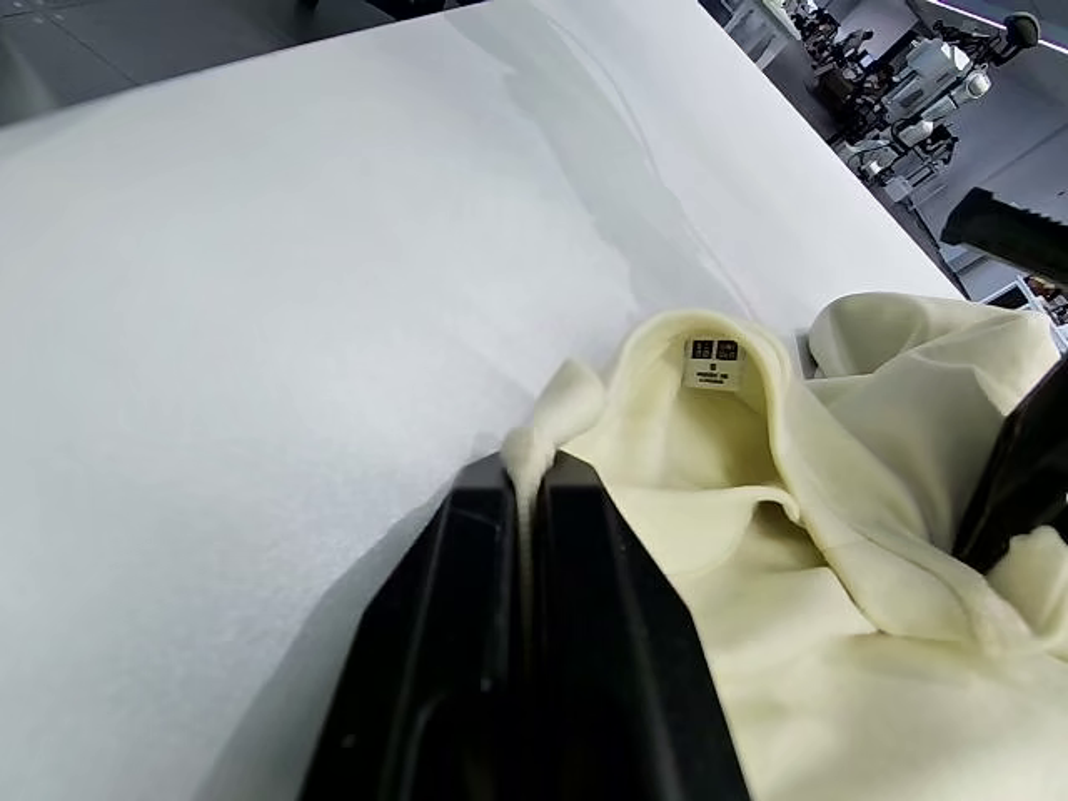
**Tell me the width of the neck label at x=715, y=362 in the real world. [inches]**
0.5 in

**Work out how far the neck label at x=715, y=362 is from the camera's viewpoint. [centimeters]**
12.7 cm

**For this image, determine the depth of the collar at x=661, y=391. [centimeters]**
12.6 cm

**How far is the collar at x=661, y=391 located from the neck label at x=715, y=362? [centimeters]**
1.6 cm

